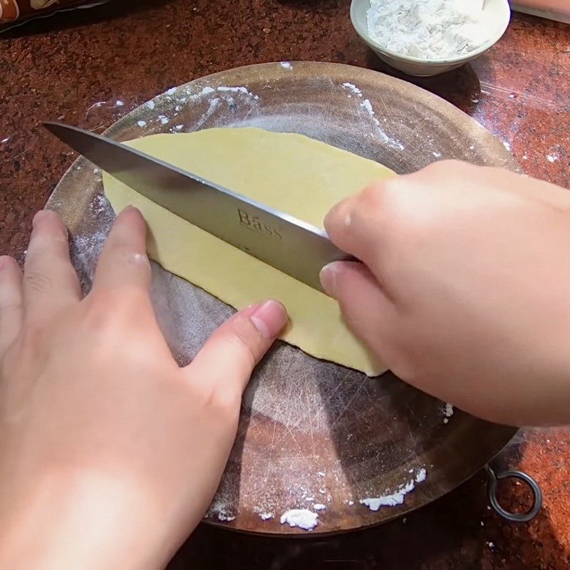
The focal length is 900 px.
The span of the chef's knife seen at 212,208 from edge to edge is 38 millimetres.
